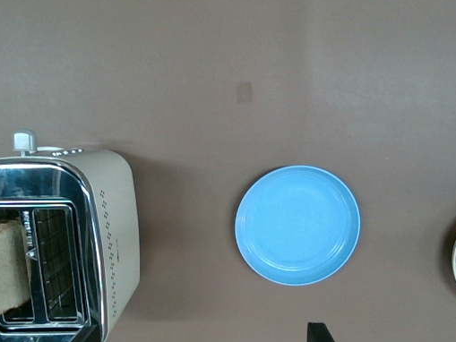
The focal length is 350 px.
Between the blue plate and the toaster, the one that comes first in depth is the toaster.
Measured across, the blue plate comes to 20.0cm.
